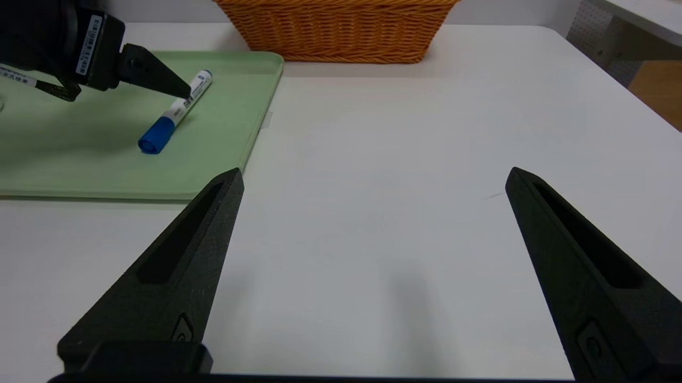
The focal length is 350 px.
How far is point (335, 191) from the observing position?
26.9 centimetres

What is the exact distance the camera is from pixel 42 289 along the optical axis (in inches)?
8.15

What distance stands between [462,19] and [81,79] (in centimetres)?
52.8

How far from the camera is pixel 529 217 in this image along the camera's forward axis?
0.345 ft

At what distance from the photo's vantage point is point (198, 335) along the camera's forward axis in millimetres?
83

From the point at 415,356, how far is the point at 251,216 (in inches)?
5.66

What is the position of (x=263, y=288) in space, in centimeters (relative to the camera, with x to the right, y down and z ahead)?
(-4.8, 5.7, 20.8)

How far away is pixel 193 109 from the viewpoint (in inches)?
14.06

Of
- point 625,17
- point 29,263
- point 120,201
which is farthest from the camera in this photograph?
point 625,17

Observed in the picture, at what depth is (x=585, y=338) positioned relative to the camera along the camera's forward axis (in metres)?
0.08

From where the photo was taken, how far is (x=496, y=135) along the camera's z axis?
0.32 m

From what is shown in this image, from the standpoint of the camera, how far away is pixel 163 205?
0.26 m

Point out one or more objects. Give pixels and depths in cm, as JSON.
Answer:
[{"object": "white tabletop", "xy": [383, 213], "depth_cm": 25.2}]

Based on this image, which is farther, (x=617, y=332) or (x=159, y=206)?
(x=159, y=206)

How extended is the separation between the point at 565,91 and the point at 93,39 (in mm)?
446

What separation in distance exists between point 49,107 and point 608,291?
1.575 ft

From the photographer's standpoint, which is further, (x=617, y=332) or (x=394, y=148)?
(x=394, y=148)

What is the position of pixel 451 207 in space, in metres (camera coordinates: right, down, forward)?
(0.080, 0.010, 0.257)
